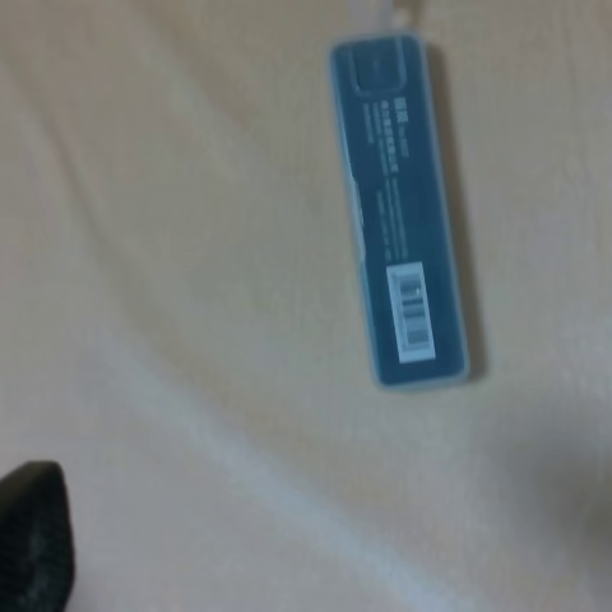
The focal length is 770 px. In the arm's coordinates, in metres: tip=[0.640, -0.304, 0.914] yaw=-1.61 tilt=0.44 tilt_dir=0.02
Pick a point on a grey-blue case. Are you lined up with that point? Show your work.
Grey-blue case: pixel (380, 77)
Spot straight below the gripper: (354, 407)
Error right in the image ≈ 0.007 m
Error up in the image ≈ 0.116 m
Image right, in the arm's axes = (cos(yaw), sin(yaw)) = (cos(-1.61), sin(-1.61)) = (-0.039, -0.999)
Image up, in the arm's axes = (-sin(yaw), cos(yaw)) = (0.999, -0.039)
Move = error right × image right + error up × image up = 0.007 × (-0.039, -0.999) + 0.116 × (0.999, -0.039) = (0.116, -0.012) m
New position = tip + move = (0.640, -0.304) + (0.116, -0.012) = (0.756, -0.316) m
Length of the move = √(0.116² + (-0.012)²) = 0.117 m
Lined up (within 0.02 m)? 0.117 ≥ 0.02, so no
